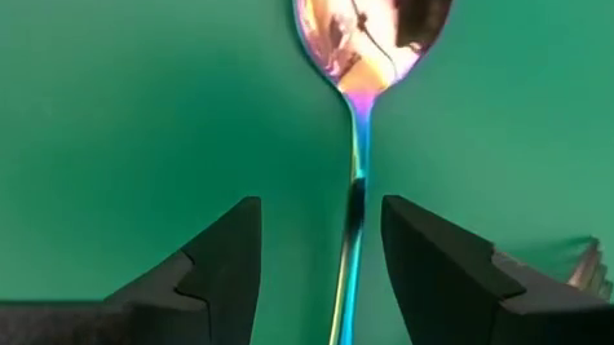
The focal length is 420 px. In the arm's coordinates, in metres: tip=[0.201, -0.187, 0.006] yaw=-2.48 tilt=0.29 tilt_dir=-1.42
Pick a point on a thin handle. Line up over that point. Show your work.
Thin handle: pixel (354, 198)
Where the gripper would land: (310, 193)
Offset right in the image ≈ 0.014 m
Offset up in the image ≈ -0.002 m
Image right, in the arm's axes = (cos(yaw), sin(yaw)) = (cos(-2.48), sin(-2.48)) = (-0.789, -0.614)
Image up, in the arm's axes = (-sin(yaw), cos(yaw)) = (0.614, -0.789)
Move = offset right × image right + offset up × image up = 0.014 × (-0.789, -0.614) + (-0.002) × (0.614, -0.789) = (-0.012, -0.007) m
Goal = tip + move = (0.201, -0.187) + (-0.012, -0.007) = (0.189, -0.194) m
Length of the move = √((-0.012)² + (-0.007)²) = 0.014 m
Lined up already (within 0.02 m)? 0.014 < 0.02, so yes
